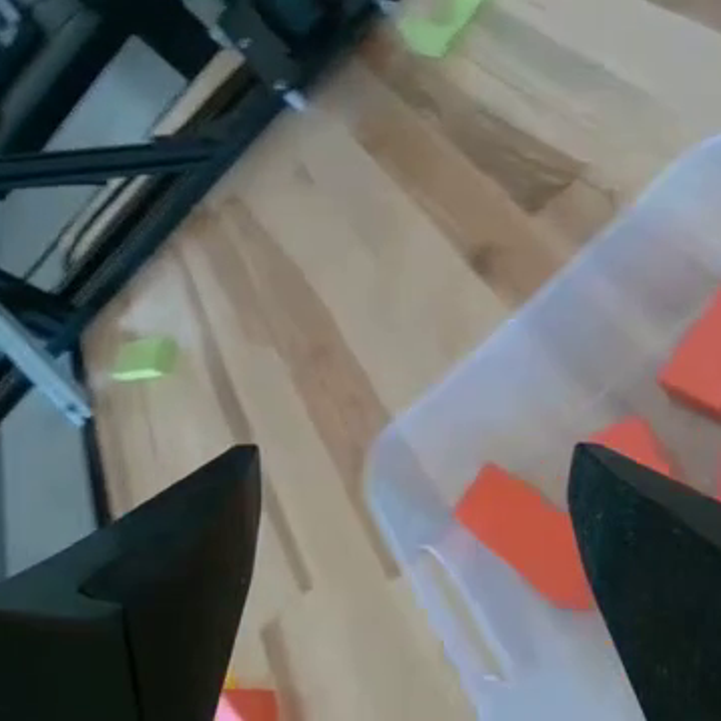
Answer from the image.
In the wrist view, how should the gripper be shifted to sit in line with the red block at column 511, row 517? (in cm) 5.4 centimetres right, 9.9 centimetres down
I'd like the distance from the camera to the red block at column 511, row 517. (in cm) 27.2 centimetres
